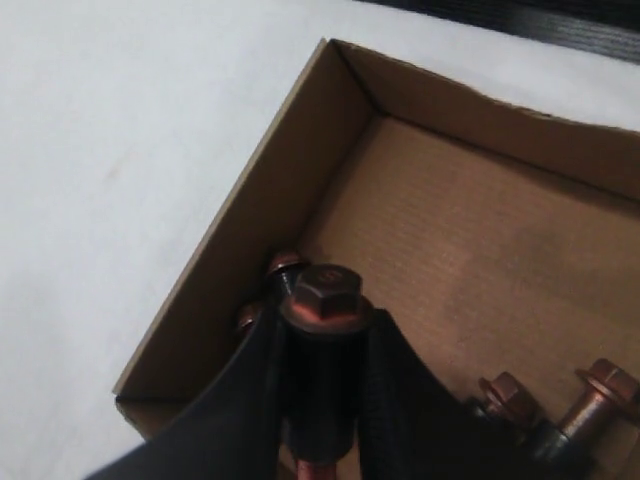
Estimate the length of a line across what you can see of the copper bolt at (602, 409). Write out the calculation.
Actual size ≈ 2.4 cm
Edges: (592, 442), (617, 366)
Size in the image = sqrt((617 - 592)^2 + (442 - 366)^2) = 80 px
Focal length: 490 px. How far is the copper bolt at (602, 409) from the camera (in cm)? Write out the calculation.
Depth = focal length * actual size / size in the image = 490 * 2.4 / 80 = 14.7 cm
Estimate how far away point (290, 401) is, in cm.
10.9
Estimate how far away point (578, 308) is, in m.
0.165
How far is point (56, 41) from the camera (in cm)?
35.5
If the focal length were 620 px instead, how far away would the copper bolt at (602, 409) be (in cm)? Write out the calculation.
Depth = focal length * actual size / size in the image = 620 * 2.4 / 80 = 18.6 cm
